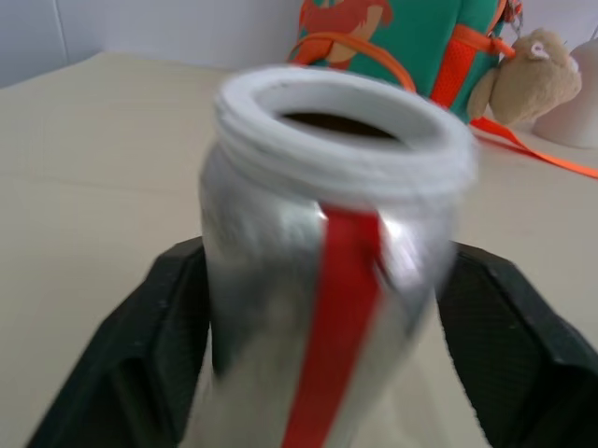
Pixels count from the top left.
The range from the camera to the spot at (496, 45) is 330 mm.
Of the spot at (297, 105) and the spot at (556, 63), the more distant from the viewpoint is the spot at (556, 63).
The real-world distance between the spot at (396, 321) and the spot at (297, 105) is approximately 43 mm.
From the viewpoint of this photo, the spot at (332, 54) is 394 mm away.
